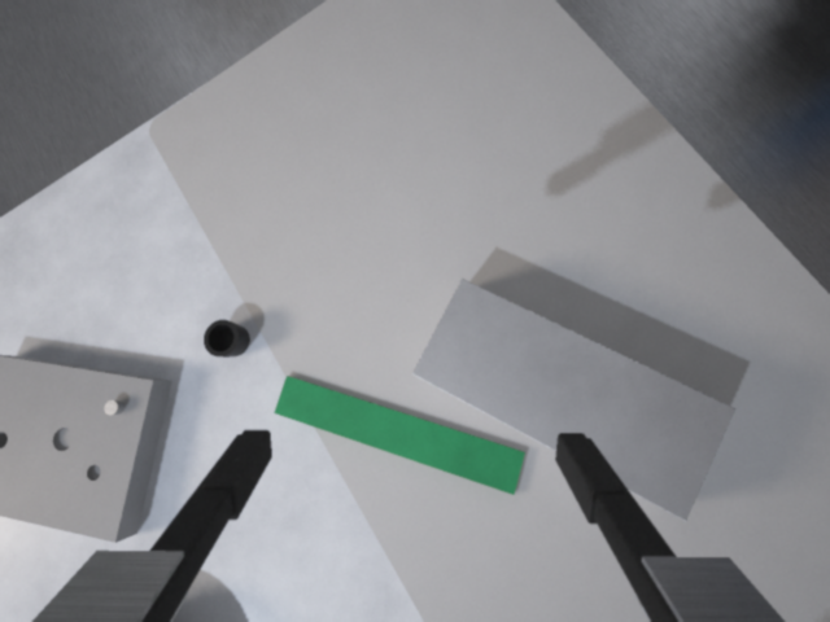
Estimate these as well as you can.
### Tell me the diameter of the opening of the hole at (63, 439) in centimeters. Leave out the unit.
1.9

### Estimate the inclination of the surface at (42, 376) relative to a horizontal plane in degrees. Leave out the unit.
0

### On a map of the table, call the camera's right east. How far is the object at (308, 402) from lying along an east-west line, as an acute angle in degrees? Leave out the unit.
17

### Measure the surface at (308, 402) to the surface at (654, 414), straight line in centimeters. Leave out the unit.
26.0

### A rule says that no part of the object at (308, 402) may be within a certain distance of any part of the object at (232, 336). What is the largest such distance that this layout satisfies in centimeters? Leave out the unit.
4.6

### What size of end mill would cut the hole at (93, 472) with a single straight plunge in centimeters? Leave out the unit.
1.3

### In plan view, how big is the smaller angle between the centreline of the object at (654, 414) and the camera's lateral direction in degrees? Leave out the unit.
28

